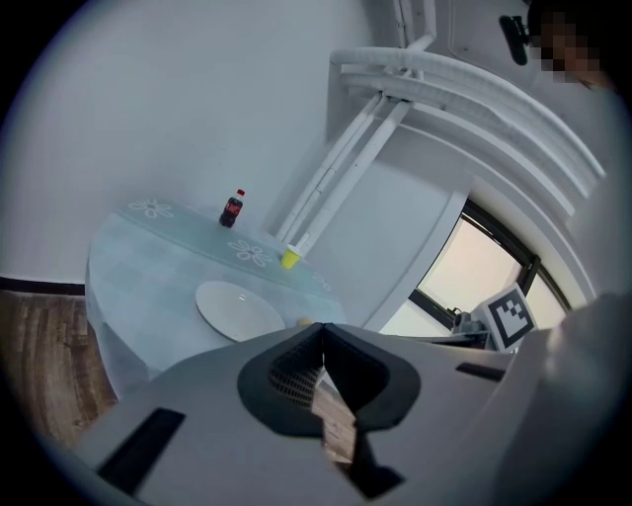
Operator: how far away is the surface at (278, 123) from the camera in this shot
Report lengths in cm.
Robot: Approximately 72.7 centimetres.
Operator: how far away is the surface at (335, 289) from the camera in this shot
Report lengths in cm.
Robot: Approximately 96.5 centimetres.
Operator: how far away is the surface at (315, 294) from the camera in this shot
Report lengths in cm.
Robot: Approximately 52.6 centimetres.
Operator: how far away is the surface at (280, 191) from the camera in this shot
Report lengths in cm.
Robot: Approximately 106.8 centimetres.
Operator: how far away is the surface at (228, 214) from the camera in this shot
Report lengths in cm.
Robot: Approximately 53.4 centimetres.
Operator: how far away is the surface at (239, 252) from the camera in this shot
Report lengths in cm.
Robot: Approximately 45.2 centimetres.
